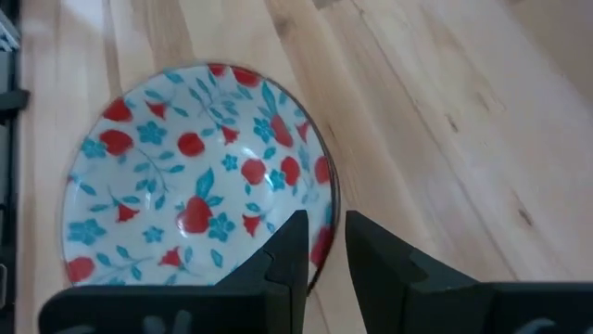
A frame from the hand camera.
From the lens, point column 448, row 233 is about 20 cm away.
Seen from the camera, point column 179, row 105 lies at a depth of 15 cm.
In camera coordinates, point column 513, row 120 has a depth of 21 cm.
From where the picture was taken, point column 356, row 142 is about 24 cm away.
